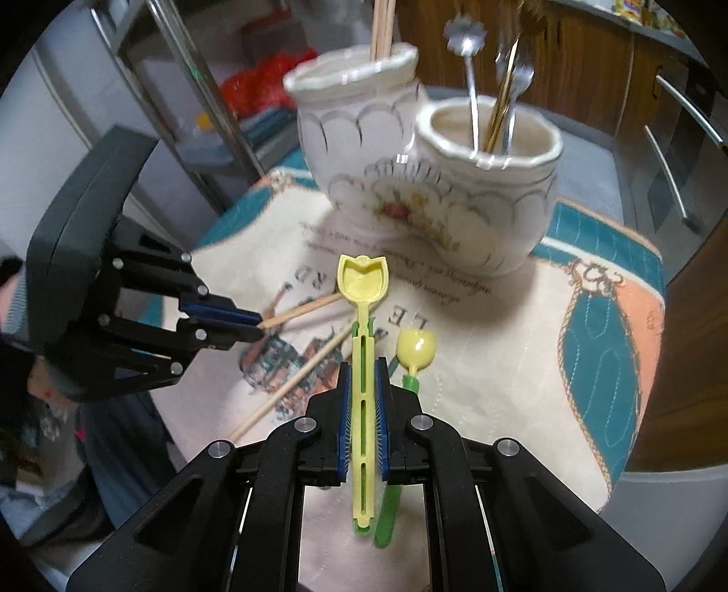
Tell me which of the yellow tulip-shaped spoon at [363, 292] and the point at [164, 305] sits nearer to the lens. Reply in plain English.
the yellow tulip-shaped spoon at [363, 292]
Tell me which of the point at [162, 401] and the two-pot ceramic holder at [455, 214] sits nearer to the lens. Reply in plain English.
the two-pot ceramic holder at [455, 214]
Tell me which of the point at [212, 298] and the point at [417, 517] sits nearer to the lens. Reply in plain English.
the point at [417, 517]
